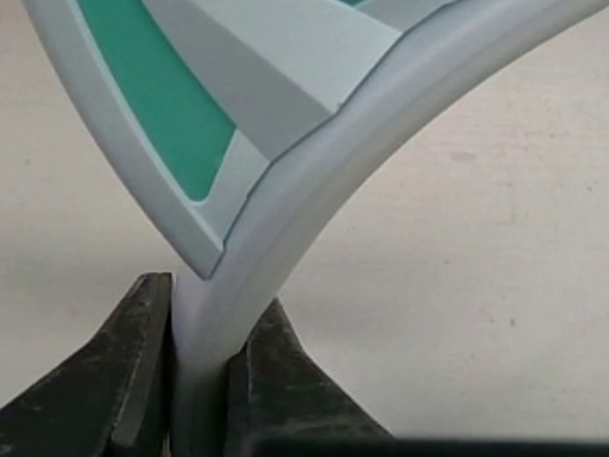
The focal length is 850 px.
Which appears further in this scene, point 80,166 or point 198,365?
point 80,166

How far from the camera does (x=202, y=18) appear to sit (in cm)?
8.1

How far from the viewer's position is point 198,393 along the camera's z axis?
4.18 inches

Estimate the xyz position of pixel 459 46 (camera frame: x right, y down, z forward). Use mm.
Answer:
(15, -17, 80)

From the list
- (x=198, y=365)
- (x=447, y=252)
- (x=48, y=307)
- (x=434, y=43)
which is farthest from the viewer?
(x=447, y=252)

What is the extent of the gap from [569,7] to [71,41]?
4.8 cm

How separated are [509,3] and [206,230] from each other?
0.040 m

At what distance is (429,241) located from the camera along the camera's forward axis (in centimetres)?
38.9

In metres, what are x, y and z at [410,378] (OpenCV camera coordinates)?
(0.047, 0.068, 0.387)

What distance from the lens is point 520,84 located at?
39.6 cm

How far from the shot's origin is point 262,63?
0.084m

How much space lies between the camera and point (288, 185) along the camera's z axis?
89 millimetres

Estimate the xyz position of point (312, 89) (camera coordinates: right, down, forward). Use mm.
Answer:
(1, -14, 85)

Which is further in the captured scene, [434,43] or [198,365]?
[198,365]

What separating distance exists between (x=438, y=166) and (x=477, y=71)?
0.311m

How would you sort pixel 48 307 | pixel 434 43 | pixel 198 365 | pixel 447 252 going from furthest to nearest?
pixel 447 252 > pixel 48 307 > pixel 198 365 > pixel 434 43

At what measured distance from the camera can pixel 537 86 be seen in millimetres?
398

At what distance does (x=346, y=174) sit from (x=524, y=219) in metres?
0.322

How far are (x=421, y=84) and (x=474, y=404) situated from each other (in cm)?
32.9

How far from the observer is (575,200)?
1.311 feet

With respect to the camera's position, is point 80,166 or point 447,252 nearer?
point 80,166

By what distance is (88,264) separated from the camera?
0.366m

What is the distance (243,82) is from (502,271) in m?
0.325
